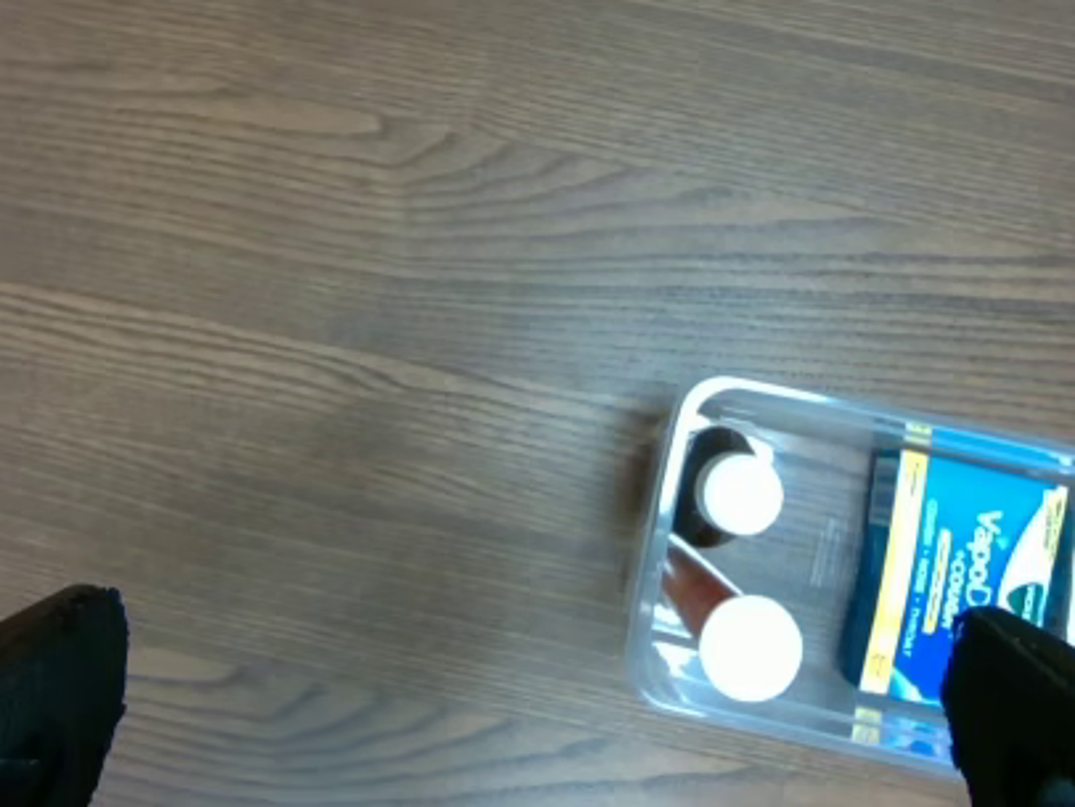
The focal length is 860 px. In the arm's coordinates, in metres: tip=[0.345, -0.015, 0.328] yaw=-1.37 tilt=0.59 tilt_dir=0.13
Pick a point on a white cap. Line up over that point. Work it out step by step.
White cap: at (750, 636)
Going straight down, the gripper lands at: (498, 487)
Gap right in the picture ~ 0.083 m
Gap up in the picture ~ -0.041 m
Picture right, in the arm's axes = (cos(yaw), sin(yaw)) = (cos(-1.37), sin(-1.37)) = (0.199, -0.980)
Picture up, in the arm's axes = (-sin(yaw), cos(yaw)) = (0.980, 0.199)
Move = gap right * picture right + gap up * picture up = 0.083 * (0.199, -0.980) + (-0.041) * (0.980, 0.199) = (-0.024, -0.089) m
Goal = tip + move = (0.345, -0.015) + (-0.024, -0.089) = (0.321, -0.104) m
Distance to move = sqrt((-0.024)**2 + (-0.089)**2) = 0.092 m
Already lined up (within 0.02 m)? 0.092 >= 0.02, so no
